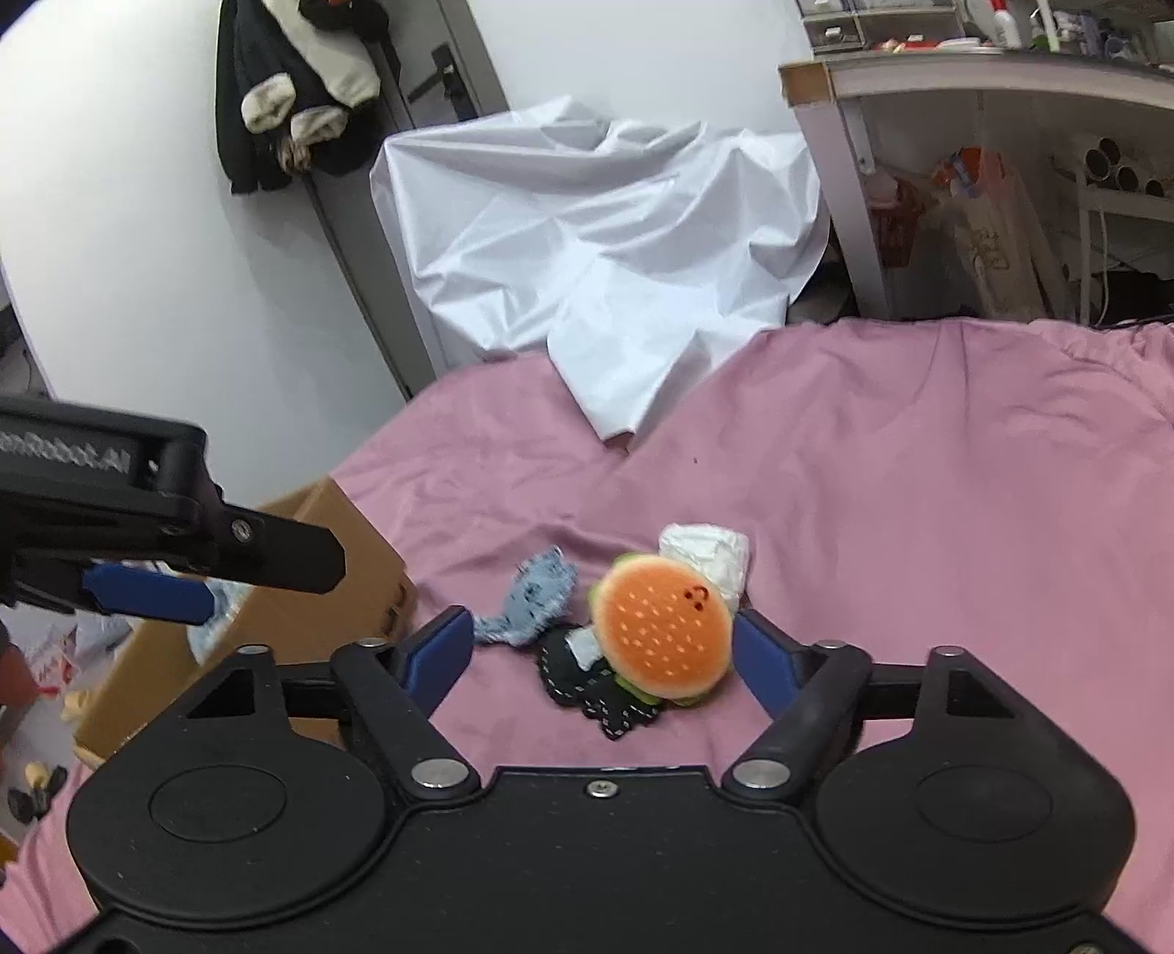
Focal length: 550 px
The physical width of the burger-shaped plush comes out to 58 mm.
The estimated distance from the burger-shaped plush at 662,624 to the white sheet at 633,249 is 522 mm.
By my estimate, the white sheet is 603 mm from the camera.
